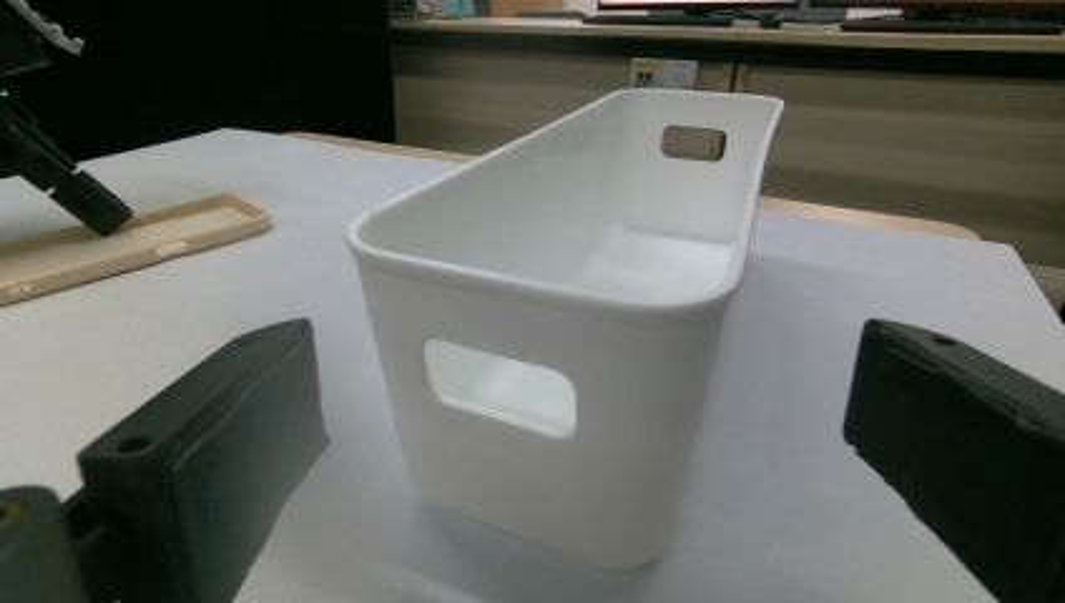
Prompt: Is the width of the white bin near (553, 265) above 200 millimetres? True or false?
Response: False.

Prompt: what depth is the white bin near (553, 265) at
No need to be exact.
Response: 29 centimetres.

